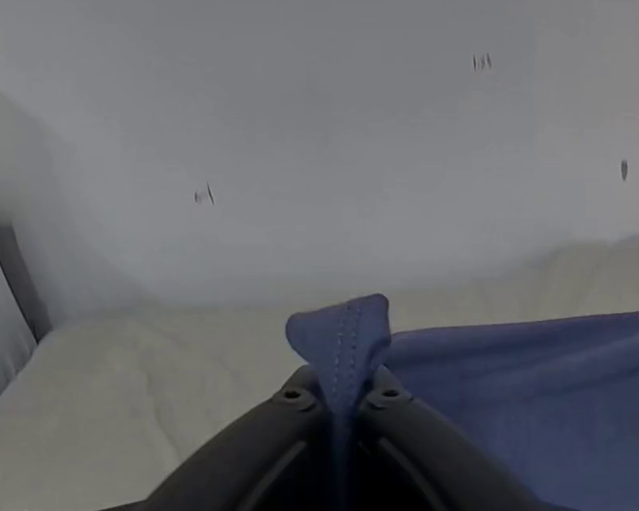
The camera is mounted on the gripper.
Prompt: Distance of pixel (20, 5) from camera < 0.6 m?
Response: No

Prompt: How far off is pixel (213, 138) from whoever took this picture?
Response: About 0.929 m

Prompt: How far away from the viewer does pixel (526, 201) sit?
Response: About 0.919 m

Prompt: Give me the depth of pixel (97, 464).
Response: About 0.608 m

Prompt: So how far away from us is pixel (633, 244) in this picture?
Response: About 0.891 m

Prompt: Find the depth of pixel (601, 246).
Response: About 0.918 m

